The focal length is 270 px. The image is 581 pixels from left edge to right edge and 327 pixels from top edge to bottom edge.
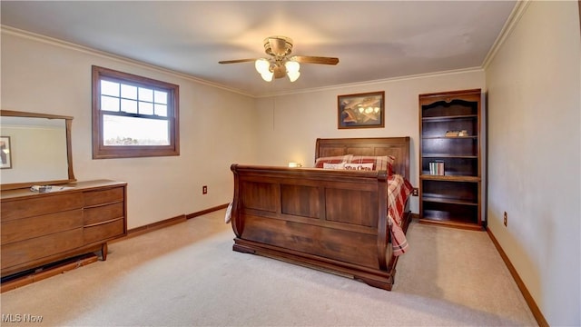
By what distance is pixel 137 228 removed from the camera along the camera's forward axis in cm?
348

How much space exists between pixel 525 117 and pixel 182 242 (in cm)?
354

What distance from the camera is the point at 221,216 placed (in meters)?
4.34

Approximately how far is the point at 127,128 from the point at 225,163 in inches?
70.1

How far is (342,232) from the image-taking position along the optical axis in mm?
2328

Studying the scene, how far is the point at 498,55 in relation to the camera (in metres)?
2.88

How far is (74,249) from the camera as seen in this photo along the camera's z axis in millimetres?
2441

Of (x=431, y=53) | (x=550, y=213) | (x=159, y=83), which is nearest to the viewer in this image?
(x=550, y=213)

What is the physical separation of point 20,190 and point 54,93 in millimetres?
1031

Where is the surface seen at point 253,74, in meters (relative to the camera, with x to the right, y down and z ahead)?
(-0.55, -1.34, 4.01)

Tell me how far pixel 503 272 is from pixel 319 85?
3.63 meters

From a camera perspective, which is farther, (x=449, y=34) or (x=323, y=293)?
(x=449, y=34)

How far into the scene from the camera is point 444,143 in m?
4.07

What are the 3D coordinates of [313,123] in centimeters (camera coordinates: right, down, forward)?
(44, -75, 504)

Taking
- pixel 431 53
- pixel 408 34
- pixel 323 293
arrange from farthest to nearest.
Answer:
1. pixel 431 53
2. pixel 408 34
3. pixel 323 293

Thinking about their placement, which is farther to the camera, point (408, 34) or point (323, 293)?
point (408, 34)

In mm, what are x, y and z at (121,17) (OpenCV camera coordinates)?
(-1427, -1228, 2252)

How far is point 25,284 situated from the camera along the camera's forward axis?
7.18 feet

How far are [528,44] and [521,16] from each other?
1.03 feet

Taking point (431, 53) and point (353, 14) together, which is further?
point (431, 53)

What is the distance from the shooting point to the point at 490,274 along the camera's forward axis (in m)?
2.34

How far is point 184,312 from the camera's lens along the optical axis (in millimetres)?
1860

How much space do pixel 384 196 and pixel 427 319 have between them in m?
0.86
